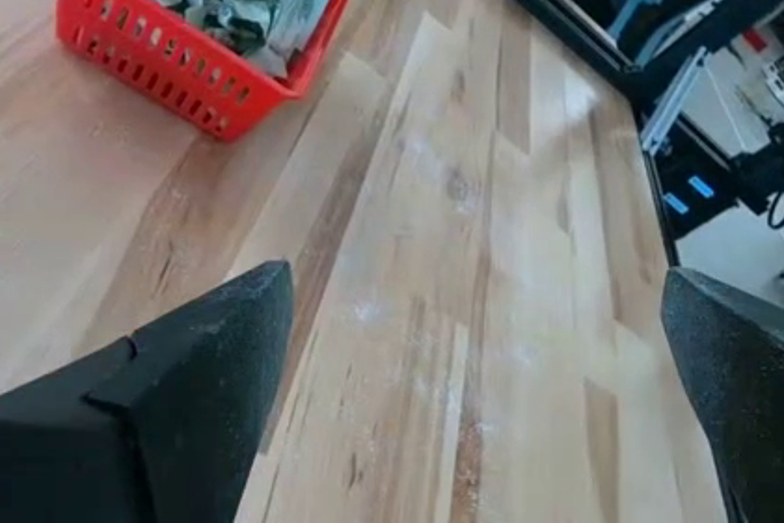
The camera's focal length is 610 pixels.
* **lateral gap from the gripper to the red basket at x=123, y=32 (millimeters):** left by 141
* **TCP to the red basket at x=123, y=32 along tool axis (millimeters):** 163
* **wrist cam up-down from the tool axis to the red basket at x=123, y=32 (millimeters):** up by 33
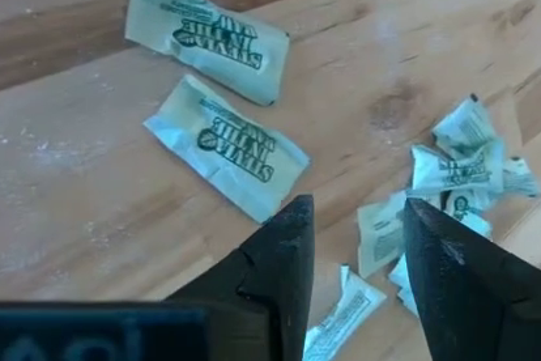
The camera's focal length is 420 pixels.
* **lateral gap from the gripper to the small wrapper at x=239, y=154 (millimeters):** left by 43
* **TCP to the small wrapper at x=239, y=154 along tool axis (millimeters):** 52
